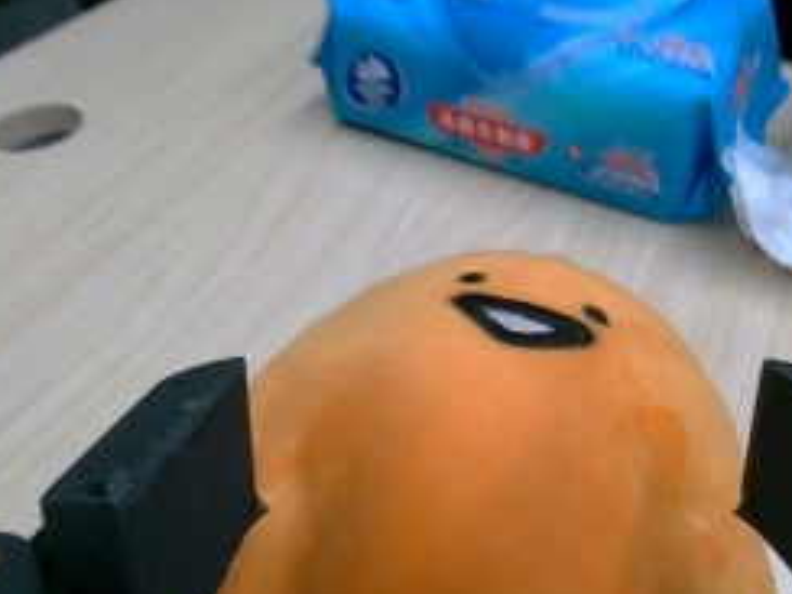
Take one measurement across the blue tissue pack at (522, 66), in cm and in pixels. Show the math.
Actual size ≈ 21.7 cm
Edges: (325, 27), (771, 116)
Apparent size = √((771 - 325)² + (116 - 27)²) = 455 px
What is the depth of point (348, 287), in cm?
29.2
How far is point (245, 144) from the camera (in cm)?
36.2
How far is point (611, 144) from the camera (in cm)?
30.0
